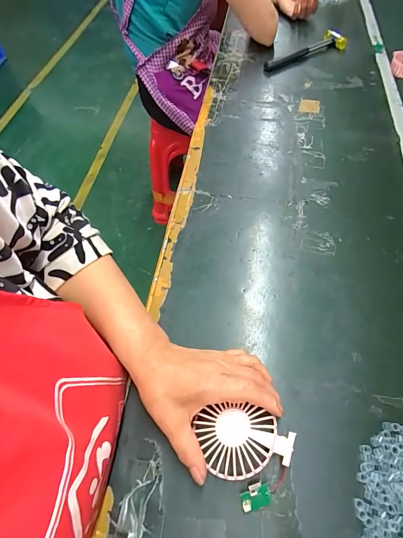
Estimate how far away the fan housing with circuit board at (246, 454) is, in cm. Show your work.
Edges: (244, 403), (244, 512)
Real span ≈ 11.1 cm
Apparent span = 512 − 403 = 109 px
Focal length ≈ 300 px
Distance = focal length × real span / apparent span = 300 × 11.1 / 109 = 30.6 cm
